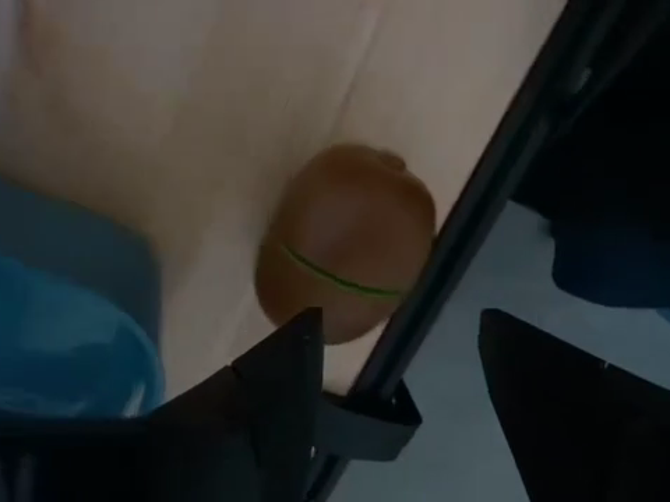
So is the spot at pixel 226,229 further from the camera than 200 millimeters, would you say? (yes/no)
No
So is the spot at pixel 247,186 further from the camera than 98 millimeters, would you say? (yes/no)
Yes
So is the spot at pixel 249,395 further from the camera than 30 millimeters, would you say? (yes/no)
Yes
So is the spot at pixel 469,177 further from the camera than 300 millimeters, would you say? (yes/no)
No
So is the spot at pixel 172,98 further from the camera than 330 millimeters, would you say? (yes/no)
No
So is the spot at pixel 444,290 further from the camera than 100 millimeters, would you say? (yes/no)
Yes
